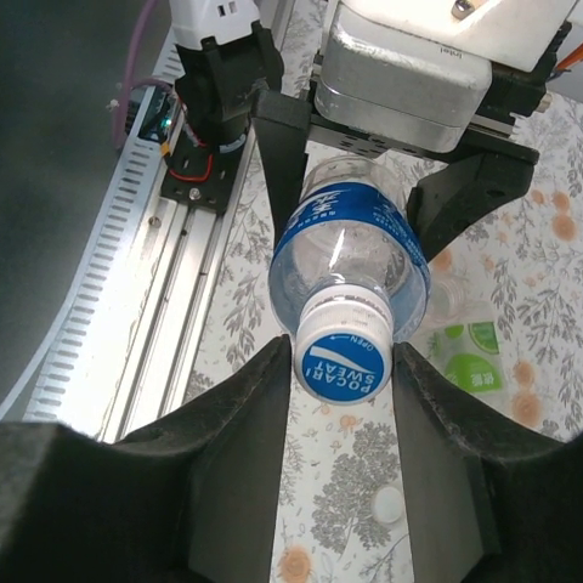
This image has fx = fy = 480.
Query: Determine whether the green-and-white label near (473, 354) is down or up from the loose whitish cap near (386, 504) in the image.
Options: down | up
Result: up
Query: what sideways direction should the loose whitish cap near (386, 504) move in to be centred in the image horizontally?
Options: left | right
Result: left
Query: In which horizontal direction in the image should the gripper be moved to line up with the green-and-white label near (473, 354)?
Options: left | right
Result: right
